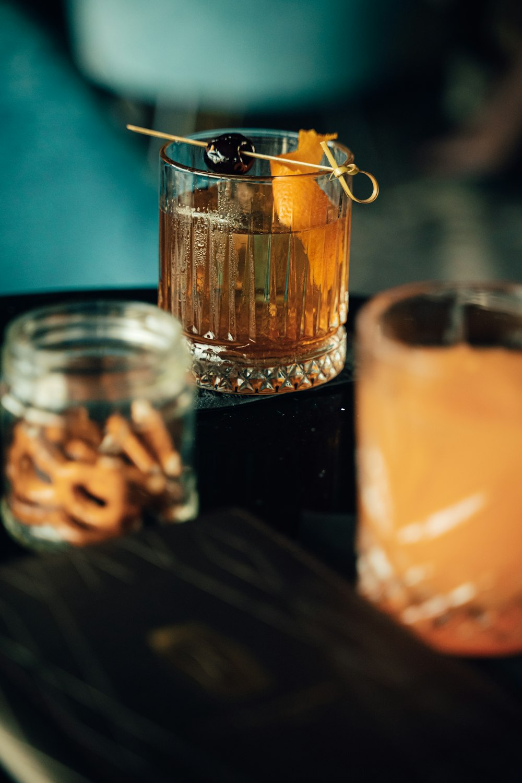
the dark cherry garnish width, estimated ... 2.2 cm
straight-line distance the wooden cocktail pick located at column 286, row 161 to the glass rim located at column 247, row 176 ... 2.8 cm
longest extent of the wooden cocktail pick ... 10.9 cm
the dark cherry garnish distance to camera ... 67.4 cm
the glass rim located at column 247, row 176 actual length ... 8.3 cm
